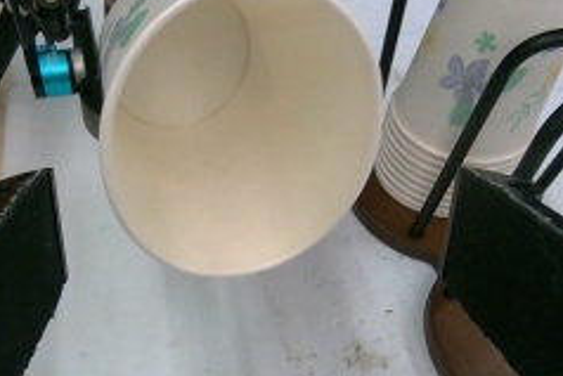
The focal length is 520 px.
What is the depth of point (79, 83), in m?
0.165
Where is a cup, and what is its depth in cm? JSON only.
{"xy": [240, 131], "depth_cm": 17.8}
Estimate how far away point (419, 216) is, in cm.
26.1
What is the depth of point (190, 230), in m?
0.144
